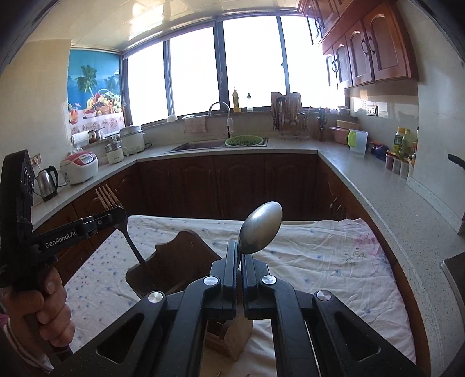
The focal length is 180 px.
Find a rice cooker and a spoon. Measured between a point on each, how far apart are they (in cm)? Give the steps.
Rice cooker: at (131, 135), depth ≈ 151.0 cm
Spoon: at (259, 229), depth ≈ 9.9 cm
Difference across the image ≈ 126.2 cm
Depth difference = 151.0 - 9.9 = 141.1 cm
Total distance = sqrt(difference across the image^2 + depth difference^2) = sqrt(126.2^2 + 141.1^2) = 189.3 cm
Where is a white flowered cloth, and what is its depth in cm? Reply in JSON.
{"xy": [338, 257], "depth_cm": 33.6}
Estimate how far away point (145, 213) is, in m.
1.50
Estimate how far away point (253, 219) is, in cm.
10.4
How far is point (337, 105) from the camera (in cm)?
137.0
